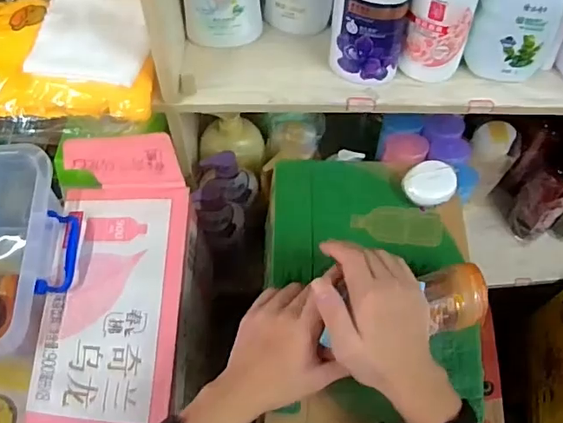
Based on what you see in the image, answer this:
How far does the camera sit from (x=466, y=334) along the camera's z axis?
533 mm

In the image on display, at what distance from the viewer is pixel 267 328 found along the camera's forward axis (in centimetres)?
45.6

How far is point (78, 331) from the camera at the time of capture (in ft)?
1.86

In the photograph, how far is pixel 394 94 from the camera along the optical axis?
2.201 ft

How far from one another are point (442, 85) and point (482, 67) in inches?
2.53

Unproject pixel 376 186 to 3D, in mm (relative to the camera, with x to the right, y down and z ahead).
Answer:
(109, -26, 602)

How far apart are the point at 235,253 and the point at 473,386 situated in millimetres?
410

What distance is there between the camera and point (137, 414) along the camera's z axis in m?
0.52

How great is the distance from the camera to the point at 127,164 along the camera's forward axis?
62.5 cm

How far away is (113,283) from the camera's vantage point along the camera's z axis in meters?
0.60

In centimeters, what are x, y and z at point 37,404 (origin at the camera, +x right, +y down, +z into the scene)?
(-25.6, 22.3, 52.4)

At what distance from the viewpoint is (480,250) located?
1002mm

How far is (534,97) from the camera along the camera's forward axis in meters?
0.68

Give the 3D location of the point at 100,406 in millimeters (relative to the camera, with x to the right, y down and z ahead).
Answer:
(-182, 214, 525)
